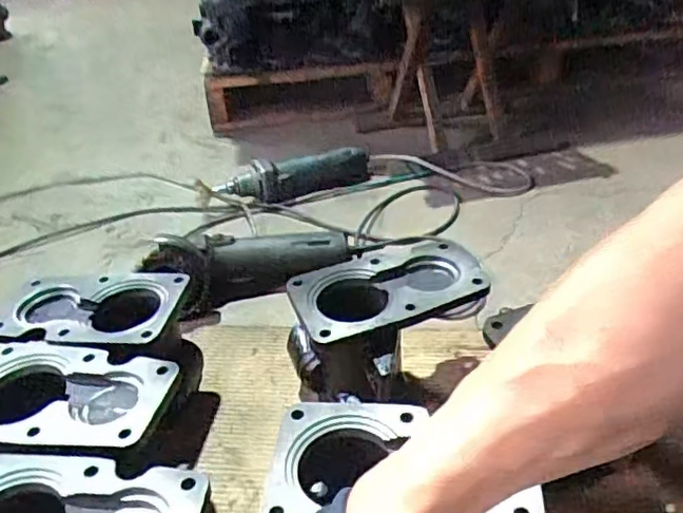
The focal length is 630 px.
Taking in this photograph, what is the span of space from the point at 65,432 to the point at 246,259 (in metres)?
0.38

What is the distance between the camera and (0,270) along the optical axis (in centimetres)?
95.3

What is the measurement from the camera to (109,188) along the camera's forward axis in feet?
3.83

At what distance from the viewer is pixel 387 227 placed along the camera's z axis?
3.244 ft

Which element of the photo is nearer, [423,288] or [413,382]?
[423,288]

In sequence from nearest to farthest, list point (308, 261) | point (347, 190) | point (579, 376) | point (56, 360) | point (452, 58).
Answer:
point (579, 376), point (56, 360), point (308, 261), point (347, 190), point (452, 58)

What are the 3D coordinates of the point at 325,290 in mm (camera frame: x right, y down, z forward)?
(-16, 34, 628)

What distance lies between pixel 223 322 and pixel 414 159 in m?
0.46

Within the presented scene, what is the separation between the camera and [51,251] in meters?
0.98

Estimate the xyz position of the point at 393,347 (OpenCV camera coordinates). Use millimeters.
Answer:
(48, 84, 576)

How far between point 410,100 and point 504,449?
104.4 cm

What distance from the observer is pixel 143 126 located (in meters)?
1.49

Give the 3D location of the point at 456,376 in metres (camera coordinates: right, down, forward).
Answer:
(0.127, 0.132, 0.691)

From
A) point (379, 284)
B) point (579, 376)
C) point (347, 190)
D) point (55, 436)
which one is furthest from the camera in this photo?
point (347, 190)

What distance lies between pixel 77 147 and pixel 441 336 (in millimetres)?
1124

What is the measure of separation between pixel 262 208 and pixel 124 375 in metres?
0.50

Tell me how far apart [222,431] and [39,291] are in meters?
0.24

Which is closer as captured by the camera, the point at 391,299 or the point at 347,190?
the point at 391,299

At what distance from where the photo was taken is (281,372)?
0.71 m

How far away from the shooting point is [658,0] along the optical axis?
1.41 metres

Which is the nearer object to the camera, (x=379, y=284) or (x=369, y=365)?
(x=369, y=365)

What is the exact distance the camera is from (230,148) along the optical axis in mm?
1270

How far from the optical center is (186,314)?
803 millimetres
